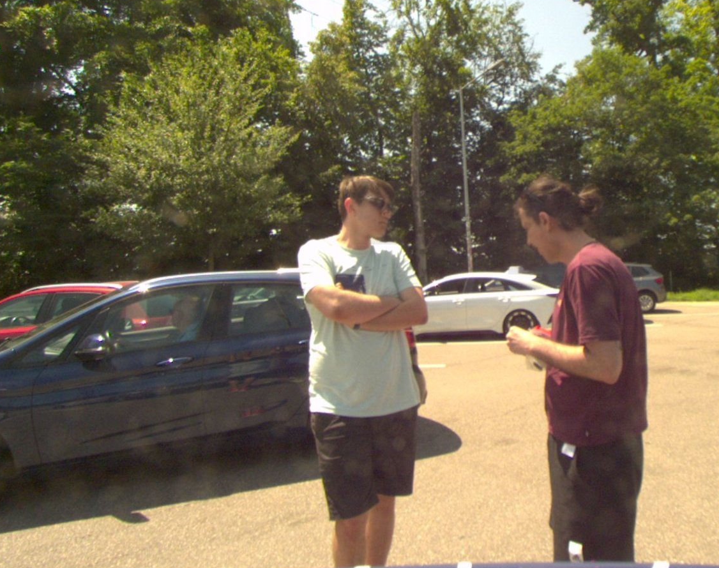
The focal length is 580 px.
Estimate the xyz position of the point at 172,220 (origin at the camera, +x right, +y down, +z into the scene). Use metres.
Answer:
(-5.43, -1.96, 19.17)

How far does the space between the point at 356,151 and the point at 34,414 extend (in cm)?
2393

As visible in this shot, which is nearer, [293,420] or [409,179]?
[293,420]

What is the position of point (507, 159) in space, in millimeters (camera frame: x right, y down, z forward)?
(7128, -5814, 26148)

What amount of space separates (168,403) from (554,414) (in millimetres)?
3450

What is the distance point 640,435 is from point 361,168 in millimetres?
23989

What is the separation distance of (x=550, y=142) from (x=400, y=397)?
2584cm

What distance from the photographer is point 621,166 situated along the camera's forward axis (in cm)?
2415

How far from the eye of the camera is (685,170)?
25.5 meters

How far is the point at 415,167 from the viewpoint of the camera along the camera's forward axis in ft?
83.5

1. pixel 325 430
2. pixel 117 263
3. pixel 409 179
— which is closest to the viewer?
pixel 325 430

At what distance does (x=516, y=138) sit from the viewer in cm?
2689

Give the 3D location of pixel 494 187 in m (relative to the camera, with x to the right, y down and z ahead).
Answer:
(6.75, -4.64, 27.23)

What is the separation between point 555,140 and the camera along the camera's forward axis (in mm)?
24610

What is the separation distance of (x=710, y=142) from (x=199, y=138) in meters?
22.8

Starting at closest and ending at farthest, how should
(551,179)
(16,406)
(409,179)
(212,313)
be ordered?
1. (16,406)
2. (212,313)
3. (551,179)
4. (409,179)

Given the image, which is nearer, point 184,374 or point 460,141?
point 184,374

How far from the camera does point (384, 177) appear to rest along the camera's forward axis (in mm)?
24602

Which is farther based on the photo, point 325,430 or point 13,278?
point 13,278

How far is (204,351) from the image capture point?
465 cm

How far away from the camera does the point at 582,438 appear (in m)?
1.55

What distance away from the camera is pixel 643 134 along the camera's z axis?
2543cm

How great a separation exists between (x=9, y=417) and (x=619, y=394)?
13.2 feet
